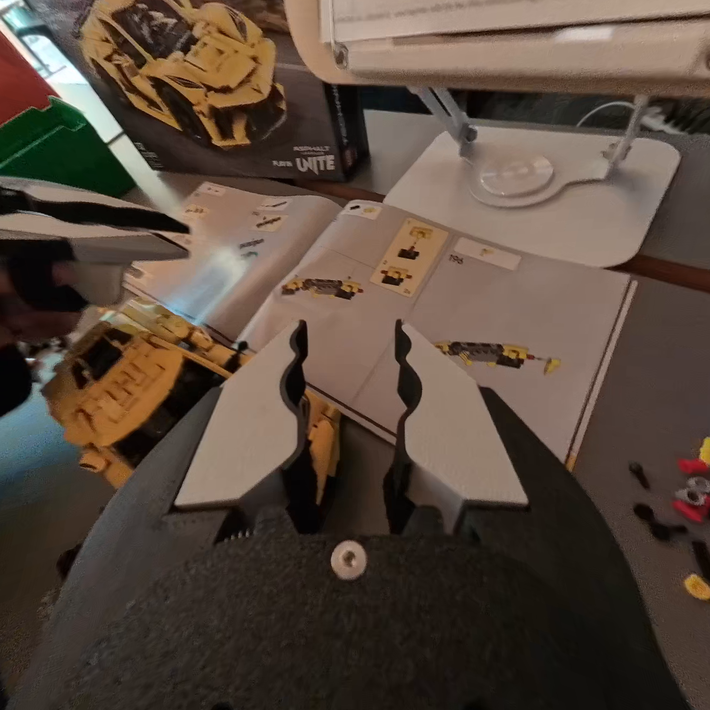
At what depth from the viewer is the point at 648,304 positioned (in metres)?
0.207

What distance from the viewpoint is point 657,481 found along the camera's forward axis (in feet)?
0.528

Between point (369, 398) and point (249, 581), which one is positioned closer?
point (249, 581)

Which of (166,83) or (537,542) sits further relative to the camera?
(166,83)

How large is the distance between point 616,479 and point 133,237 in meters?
0.333

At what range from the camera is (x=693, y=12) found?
116 millimetres

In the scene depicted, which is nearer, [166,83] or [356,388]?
[356,388]

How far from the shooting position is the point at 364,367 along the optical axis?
0.232 meters

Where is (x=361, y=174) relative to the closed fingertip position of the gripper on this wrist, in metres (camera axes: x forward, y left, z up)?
(0.211, -0.008, 0.205)

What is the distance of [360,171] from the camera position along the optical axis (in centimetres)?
36.6

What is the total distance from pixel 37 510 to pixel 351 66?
41.2 centimetres

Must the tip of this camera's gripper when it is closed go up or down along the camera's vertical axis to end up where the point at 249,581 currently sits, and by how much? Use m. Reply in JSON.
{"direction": "down", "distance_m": 0.051}

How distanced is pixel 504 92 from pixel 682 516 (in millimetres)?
1972

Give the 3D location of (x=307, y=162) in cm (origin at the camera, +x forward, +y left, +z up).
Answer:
(35.7, 5.6, 23.0)

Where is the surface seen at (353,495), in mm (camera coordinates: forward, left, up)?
(195, 1, -92)

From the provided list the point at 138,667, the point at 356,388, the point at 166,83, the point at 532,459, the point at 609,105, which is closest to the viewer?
the point at 138,667

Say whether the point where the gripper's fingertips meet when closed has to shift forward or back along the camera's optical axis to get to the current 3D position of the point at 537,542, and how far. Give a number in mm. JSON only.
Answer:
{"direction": "back", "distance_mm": 97}

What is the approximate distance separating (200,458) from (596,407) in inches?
8.61

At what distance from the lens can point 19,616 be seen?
0.680 ft

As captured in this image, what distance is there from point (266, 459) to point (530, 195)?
0.319 metres

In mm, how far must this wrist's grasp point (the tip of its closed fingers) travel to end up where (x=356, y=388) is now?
83

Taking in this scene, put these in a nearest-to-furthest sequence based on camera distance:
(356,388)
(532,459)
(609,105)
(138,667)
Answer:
(138,667) < (532,459) < (356,388) < (609,105)

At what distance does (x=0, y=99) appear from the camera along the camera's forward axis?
702mm

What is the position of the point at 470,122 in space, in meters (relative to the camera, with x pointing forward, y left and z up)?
(0.356, -0.139, 0.277)

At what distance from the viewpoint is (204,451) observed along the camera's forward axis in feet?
0.239

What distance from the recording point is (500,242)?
0.853 ft

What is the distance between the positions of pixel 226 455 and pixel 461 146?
374mm
